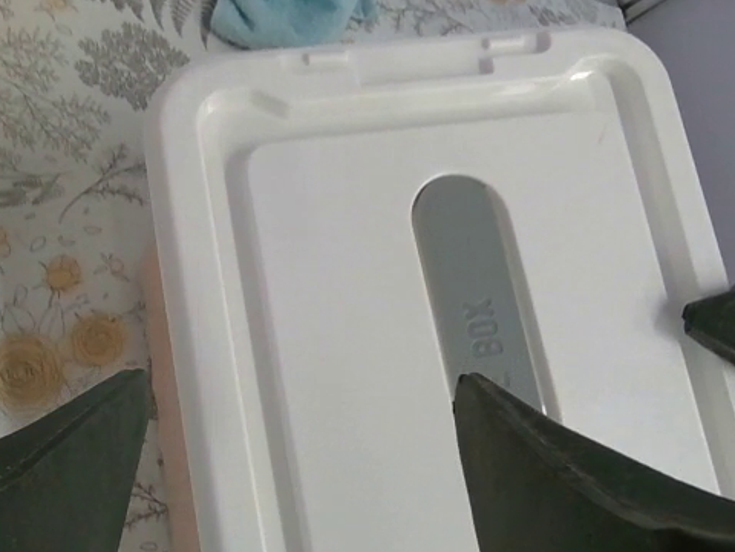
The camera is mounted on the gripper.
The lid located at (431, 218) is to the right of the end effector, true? yep
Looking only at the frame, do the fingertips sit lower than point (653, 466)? nope
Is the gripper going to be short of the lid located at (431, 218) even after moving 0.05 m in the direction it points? yep
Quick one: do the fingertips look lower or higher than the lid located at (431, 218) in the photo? lower
